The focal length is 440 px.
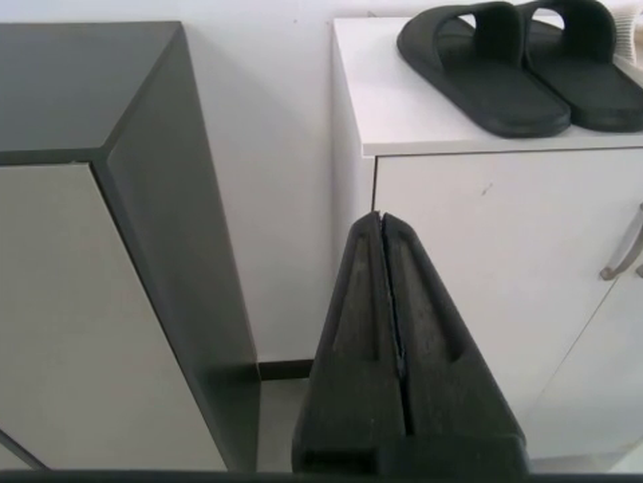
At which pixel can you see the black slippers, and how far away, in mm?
(528, 61), 414 mm

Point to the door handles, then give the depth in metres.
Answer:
(640, 242), 0.404 metres

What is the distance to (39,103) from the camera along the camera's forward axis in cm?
38.9

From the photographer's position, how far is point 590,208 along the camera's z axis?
1.258 ft

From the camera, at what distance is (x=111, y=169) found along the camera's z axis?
1.150ft

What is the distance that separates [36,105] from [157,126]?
0.327ft

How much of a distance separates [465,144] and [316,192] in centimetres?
37.0

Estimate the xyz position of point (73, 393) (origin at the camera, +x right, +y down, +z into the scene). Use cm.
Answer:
(-29.2, 18.0, 52.6)

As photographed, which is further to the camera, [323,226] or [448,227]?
[323,226]

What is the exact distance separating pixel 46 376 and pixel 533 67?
2.004 ft

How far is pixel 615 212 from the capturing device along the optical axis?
0.387 meters

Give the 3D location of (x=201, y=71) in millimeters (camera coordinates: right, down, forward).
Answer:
(-154, -219, 576)

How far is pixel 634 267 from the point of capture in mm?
438

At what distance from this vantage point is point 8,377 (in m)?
0.506

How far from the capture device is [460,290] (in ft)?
1.443

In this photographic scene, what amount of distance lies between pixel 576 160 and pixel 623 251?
0.432 ft

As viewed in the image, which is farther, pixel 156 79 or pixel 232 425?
pixel 232 425

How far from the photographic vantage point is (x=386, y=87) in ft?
1.330

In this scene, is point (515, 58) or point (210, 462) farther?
point (210, 462)
